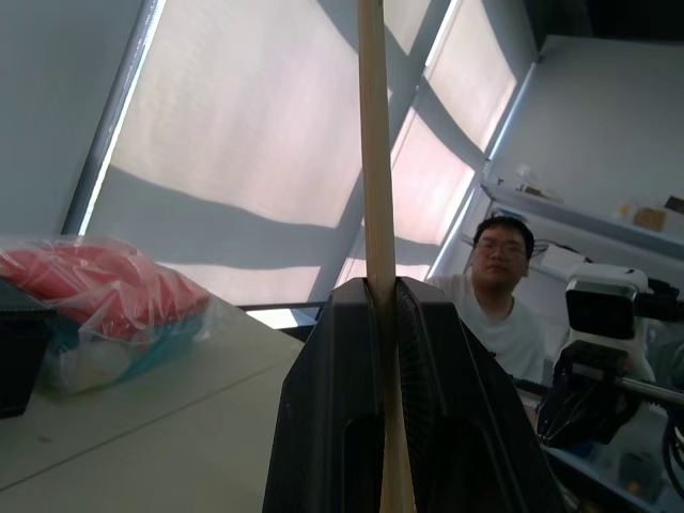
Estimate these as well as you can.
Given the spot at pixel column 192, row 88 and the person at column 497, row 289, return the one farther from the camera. The person at column 497, row 289.
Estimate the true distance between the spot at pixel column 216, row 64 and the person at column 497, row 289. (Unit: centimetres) 99.1 cm.
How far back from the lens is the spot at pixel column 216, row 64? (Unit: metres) 1.027 m.
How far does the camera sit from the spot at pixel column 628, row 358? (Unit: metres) 0.285 m.
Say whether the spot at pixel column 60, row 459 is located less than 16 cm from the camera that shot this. No.
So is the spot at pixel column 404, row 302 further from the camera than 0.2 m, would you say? No.
